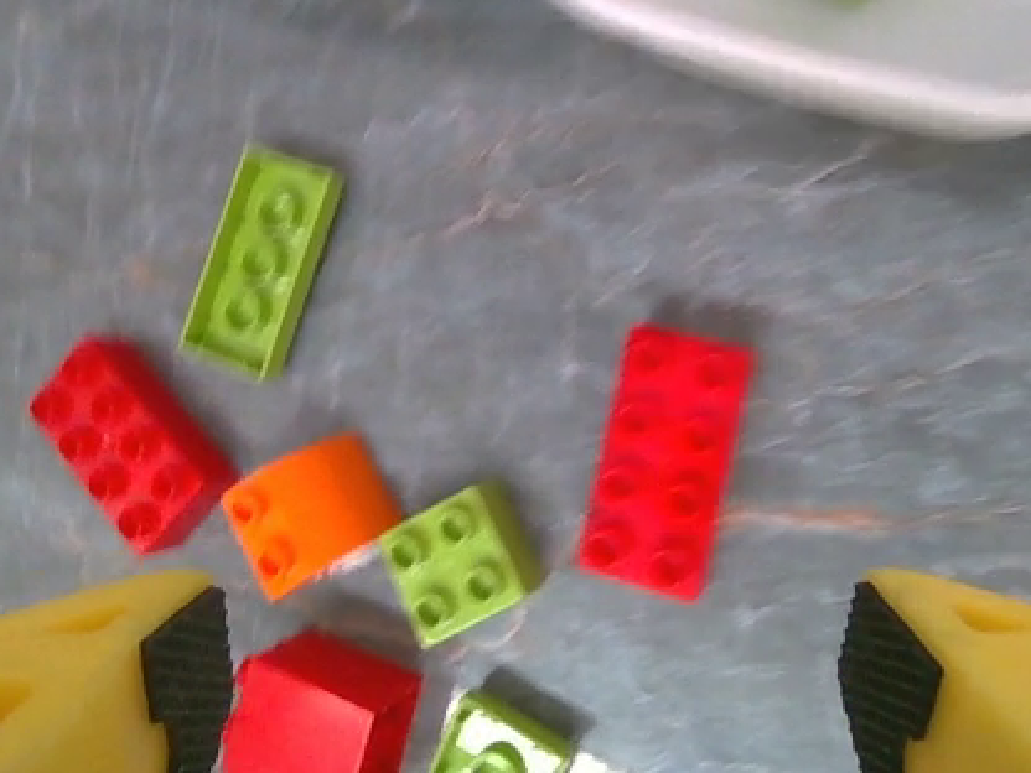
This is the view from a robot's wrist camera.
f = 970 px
Which side of the orange lego located at (311, 509) would you tap to send it toward the middle of the picture, right or left?
Options: right | left
-> left
Suppose the orange lego located at (311, 509) and a cup placed at the exact middle of the image trade positions. Which way does the cup travel, right or left?
Options: right | left
-> left
